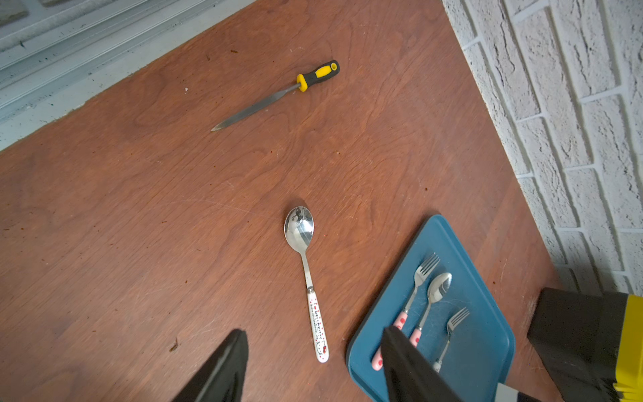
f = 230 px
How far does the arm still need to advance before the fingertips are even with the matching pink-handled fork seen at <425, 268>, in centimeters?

about 22.0 cm

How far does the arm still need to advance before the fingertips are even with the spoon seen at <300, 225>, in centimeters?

about 15.6 cm

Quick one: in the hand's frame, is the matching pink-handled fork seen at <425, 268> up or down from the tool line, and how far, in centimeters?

16.3 cm down

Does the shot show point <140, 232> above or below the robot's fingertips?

above

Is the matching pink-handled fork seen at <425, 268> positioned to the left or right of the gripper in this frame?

right

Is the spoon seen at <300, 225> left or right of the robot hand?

left

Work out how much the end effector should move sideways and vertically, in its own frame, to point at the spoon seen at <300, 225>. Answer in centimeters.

1.9 cm left; 4.7 cm down

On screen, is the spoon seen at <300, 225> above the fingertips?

yes

